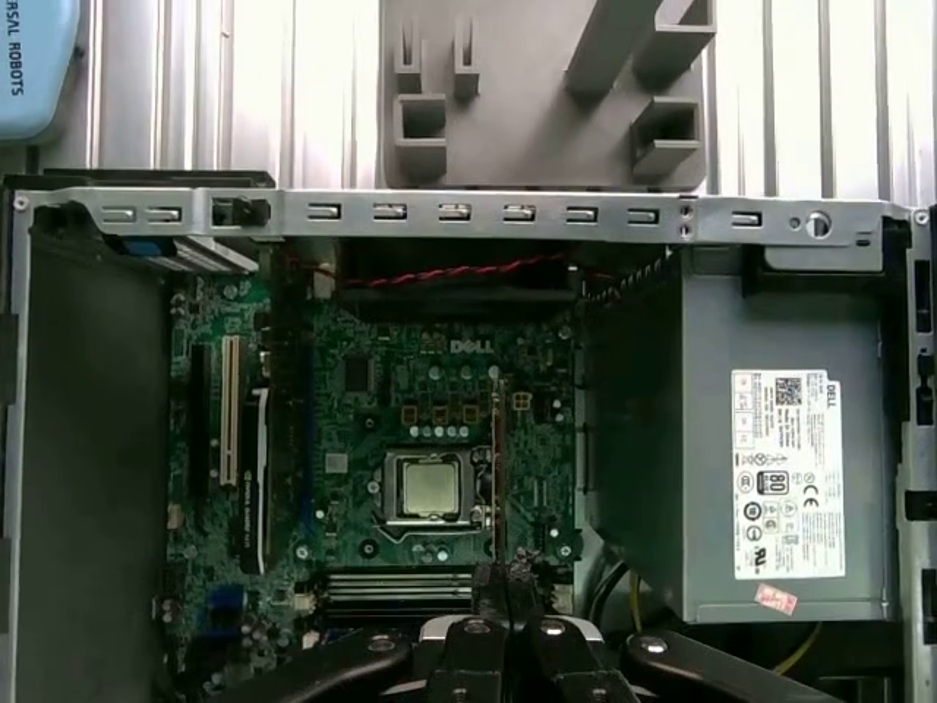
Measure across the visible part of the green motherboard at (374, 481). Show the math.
Real size ≈ 24.3 cm
Endpoints: (169, 475), (575, 487)
Apparent size = sqrt((575 - 169)^2 + (487 - 475)^2) = 406 px
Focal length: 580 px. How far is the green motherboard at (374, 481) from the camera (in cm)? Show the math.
Distance from the camera = focal length * real size / apparent size = 580 * 24.3 / 406 = 34.7 cm
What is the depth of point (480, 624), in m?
0.115
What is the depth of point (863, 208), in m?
0.206
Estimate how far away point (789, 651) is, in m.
0.294
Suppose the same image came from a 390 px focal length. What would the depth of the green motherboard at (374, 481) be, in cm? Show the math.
Distance from the camera = focal length * real size / apparent size = 390 * 24.3 / 406 = 23.3 cm
